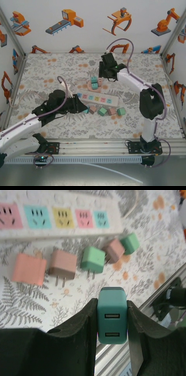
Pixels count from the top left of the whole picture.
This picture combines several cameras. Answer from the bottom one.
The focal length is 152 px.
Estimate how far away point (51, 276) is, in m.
0.269
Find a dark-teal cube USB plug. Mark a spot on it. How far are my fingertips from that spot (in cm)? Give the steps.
Where the fingertips would meet: at (112, 302), depth ≈ 14.9 cm
Dark-teal cube USB plug: at (112, 321), depth ≈ 12.6 cm
Ahead = object depth − fingertip depth = 12.6 − 14.9 = -2.3 cm
Right of the fingertips ≈ 0.0 cm
Down from the fingertips ≈ 1.3 cm
Distance = √(ahead² + right² + down²) = √((-2.3)² + 0.0² + 1.3²) = 2.6 cm
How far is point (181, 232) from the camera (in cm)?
62.2
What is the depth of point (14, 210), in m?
0.210
